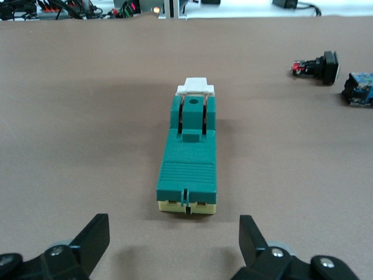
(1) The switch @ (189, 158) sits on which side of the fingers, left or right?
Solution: right
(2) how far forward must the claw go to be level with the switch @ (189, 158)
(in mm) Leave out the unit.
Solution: 20
